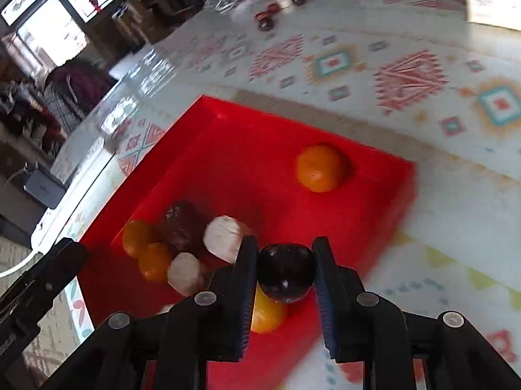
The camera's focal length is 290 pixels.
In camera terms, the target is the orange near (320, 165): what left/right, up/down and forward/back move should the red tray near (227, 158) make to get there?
Right: 7.6 cm / down: 0.8 cm / back: 8.1 cm
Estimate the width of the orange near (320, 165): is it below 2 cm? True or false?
False
